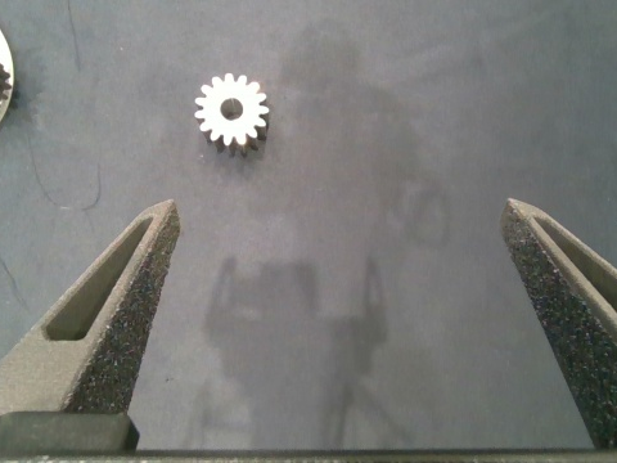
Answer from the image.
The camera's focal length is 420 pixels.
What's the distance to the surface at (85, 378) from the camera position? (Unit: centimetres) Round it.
7 centimetres
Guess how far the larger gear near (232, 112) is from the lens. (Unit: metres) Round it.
0.30 metres
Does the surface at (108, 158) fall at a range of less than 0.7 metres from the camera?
yes
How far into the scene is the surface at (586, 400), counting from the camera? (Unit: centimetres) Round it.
9 centimetres
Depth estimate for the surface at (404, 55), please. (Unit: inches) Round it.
13 inches
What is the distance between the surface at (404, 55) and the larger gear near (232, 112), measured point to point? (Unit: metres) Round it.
0.14 metres
